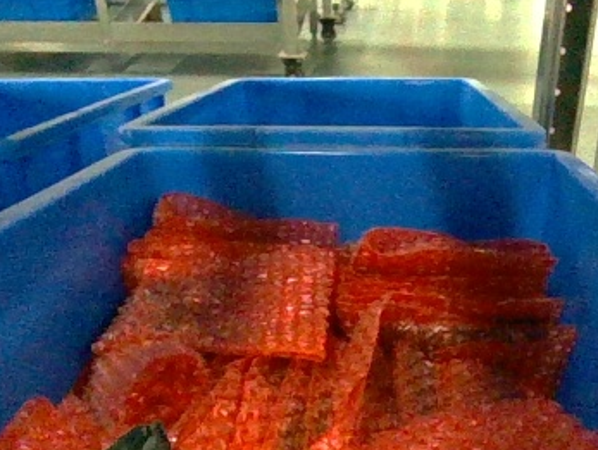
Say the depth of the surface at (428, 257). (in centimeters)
Depth: 44.9 centimeters.
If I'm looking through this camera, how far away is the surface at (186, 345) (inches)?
The surface at (186, 345) sits about 15.5 inches away.
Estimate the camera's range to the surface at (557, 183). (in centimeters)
That's 49.2 centimeters.
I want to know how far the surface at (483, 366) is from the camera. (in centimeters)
Close to 41.5 centimeters.
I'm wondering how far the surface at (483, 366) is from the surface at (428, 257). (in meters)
Around 0.080 meters, point to point.
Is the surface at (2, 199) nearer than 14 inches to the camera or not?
No
